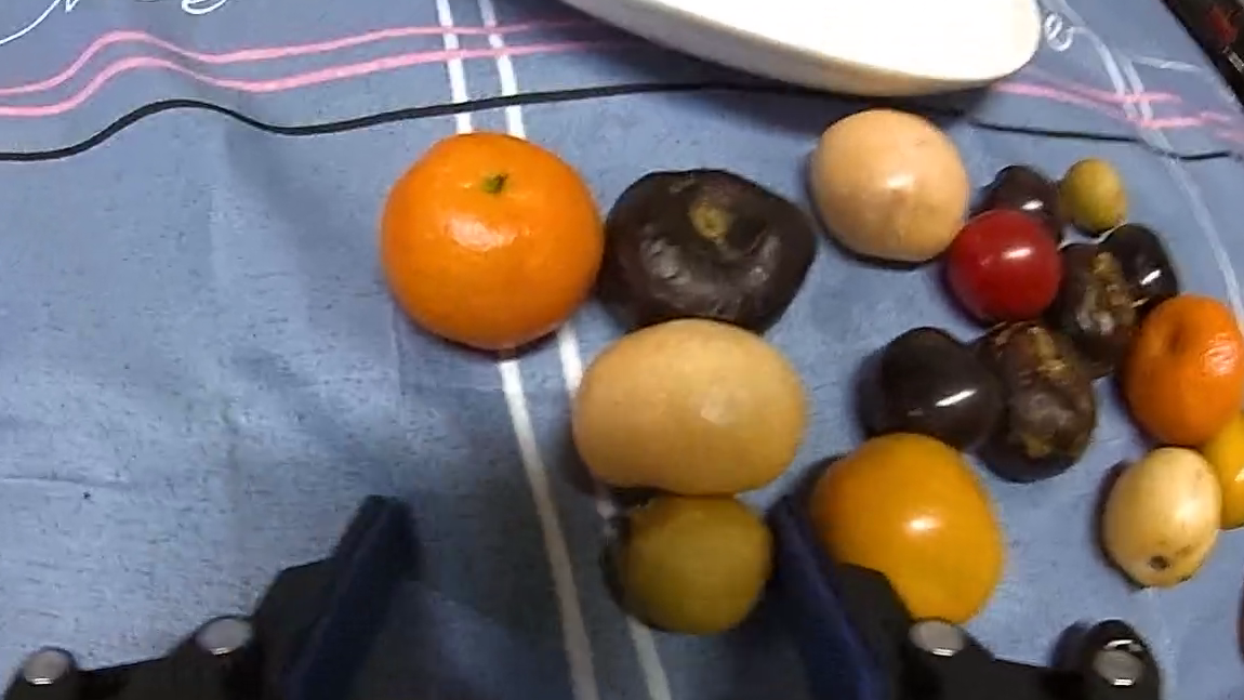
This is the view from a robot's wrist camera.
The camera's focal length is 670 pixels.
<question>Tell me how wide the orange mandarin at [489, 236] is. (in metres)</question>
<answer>0.044 m</answer>
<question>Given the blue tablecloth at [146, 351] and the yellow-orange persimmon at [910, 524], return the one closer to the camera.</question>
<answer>The yellow-orange persimmon</answer>
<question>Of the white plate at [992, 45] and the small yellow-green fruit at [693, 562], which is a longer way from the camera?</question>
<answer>The white plate</answer>
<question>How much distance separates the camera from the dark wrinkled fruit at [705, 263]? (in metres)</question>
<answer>0.134 m</answer>
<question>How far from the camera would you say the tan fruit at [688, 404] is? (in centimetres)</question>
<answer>10.9 cm</answer>
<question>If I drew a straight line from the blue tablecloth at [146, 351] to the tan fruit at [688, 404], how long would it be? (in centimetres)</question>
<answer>11.5 cm</answer>
